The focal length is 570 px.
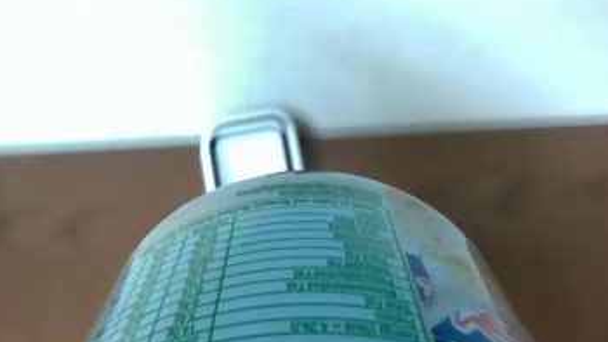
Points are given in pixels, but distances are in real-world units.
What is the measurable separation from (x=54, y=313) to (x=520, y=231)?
1.496 feet

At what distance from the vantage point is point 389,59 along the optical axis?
0.50 metres

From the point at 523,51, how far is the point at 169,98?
322 millimetres

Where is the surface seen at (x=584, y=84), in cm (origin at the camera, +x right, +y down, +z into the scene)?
(25.3, -7.8, 51.8)

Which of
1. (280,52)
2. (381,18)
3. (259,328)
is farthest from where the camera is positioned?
(280,52)

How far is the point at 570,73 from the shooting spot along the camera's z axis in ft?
1.66

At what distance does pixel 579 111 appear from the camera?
55.3cm

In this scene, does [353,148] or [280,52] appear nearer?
[280,52]

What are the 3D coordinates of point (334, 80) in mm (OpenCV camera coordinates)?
(27, -81, 518)

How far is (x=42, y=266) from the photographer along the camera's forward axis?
1.821ft

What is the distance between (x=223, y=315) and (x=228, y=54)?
0.45m

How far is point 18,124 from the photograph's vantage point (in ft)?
1.92

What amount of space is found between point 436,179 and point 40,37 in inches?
15.46

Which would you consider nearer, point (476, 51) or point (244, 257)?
point (244, 257)

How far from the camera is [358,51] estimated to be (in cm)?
48.6

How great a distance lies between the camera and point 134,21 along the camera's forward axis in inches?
18.34

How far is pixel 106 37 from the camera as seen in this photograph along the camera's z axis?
481 millimetres

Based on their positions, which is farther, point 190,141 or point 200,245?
point 190,141

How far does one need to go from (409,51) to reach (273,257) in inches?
17.28

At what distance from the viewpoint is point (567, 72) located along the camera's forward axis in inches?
19.86

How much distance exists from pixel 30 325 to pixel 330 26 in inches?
15.39

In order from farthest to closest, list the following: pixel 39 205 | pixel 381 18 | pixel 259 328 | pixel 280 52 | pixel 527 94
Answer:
pixel 39 205
pixel 527 94
pixel 280 52
pixel 381 18
pixel 259 328

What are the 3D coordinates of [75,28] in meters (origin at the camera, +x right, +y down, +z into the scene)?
(-0.190, -0.118, 0.475)
